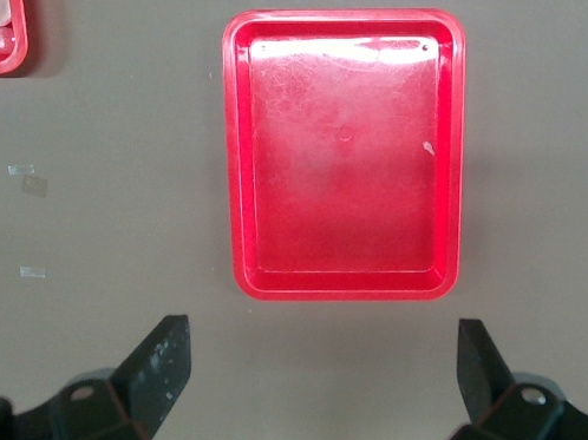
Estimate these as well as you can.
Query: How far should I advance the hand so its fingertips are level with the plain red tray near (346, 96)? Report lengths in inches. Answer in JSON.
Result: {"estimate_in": 15.1}
